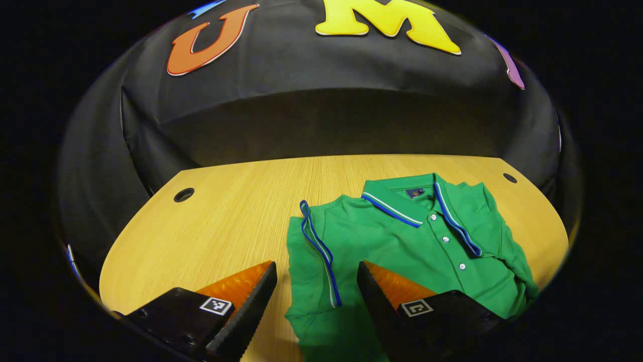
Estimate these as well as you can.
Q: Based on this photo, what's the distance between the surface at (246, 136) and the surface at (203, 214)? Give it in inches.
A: They're about 7.6 inches apart.
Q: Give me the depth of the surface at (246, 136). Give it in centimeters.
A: Its depth is about 29.5 centimeters.
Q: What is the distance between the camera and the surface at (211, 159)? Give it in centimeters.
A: Its depth is about 32.6 centimeters.
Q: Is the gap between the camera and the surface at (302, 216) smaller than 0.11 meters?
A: No
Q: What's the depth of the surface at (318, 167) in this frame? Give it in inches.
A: Around 11.7 inches.
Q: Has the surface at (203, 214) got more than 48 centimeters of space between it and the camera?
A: No
